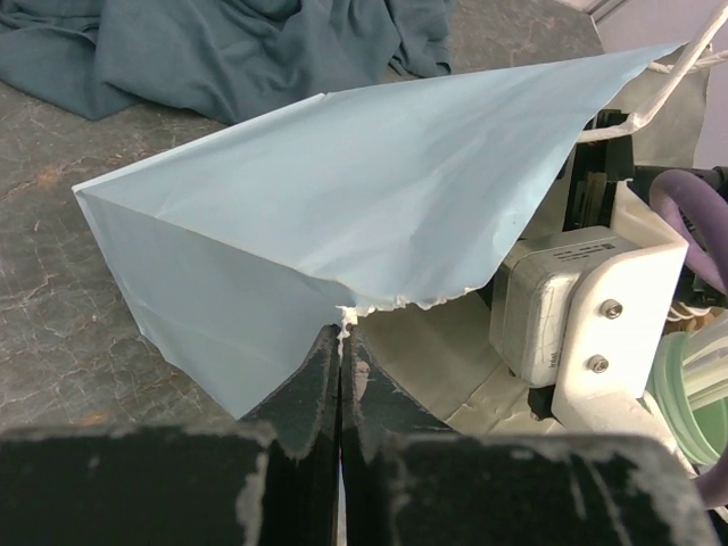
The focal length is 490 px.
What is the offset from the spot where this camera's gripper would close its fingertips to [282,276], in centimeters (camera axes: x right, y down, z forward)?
(-2.0, -1.8, 1.1)

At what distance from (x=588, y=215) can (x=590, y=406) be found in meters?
0.07

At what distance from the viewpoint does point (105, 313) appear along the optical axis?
0.33 m

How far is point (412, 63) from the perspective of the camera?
21.63 inches

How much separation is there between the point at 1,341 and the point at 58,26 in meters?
0.23

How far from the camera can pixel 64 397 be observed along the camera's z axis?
30.0 centimetres

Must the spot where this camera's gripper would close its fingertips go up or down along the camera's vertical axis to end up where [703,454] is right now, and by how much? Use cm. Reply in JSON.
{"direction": "down", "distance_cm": 12.4}

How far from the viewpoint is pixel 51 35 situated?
0.34 meters

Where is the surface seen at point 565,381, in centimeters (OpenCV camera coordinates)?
(6.0, 3.3, 14.9)

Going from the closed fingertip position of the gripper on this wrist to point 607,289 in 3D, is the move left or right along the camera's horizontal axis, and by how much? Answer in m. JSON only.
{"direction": "right", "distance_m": 0.074}

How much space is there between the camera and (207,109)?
39.5 centimetres

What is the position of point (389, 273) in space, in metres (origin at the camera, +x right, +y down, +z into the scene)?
(0.007, 0.000, 0.144)

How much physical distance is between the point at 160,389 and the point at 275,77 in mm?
280

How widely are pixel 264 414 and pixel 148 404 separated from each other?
281 millimetres

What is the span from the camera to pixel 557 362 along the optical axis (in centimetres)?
14.9

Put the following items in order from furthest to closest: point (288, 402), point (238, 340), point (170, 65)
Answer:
point (170, 65) → point (238, 340) → point (288, 402)

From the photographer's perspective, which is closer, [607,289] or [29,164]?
[607,289]

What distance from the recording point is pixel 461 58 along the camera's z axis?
24.71 inches

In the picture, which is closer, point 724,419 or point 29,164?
point 29,164

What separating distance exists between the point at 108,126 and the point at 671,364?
47.5 centimetres

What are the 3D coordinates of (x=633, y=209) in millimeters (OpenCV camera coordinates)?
(86, -20, 160)

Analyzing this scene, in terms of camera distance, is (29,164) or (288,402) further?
(29,164)

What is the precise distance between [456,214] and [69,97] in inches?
12.98

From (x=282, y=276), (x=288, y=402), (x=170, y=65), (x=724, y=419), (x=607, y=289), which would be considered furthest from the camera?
(x=724, y=419)

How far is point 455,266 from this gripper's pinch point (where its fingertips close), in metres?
0.04

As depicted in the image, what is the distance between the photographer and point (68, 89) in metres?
0.35

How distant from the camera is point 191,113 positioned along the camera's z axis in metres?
0.40
